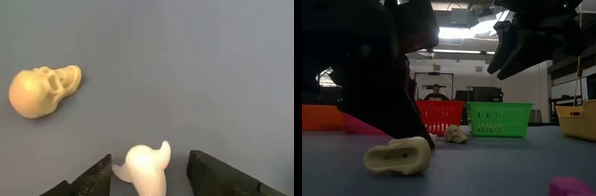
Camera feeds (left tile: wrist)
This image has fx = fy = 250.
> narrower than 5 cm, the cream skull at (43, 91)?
yes
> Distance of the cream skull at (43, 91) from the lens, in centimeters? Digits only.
10.9
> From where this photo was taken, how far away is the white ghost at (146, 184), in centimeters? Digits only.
10.2
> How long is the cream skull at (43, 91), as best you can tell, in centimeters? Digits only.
3.1
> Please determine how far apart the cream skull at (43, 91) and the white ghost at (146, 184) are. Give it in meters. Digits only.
0.060
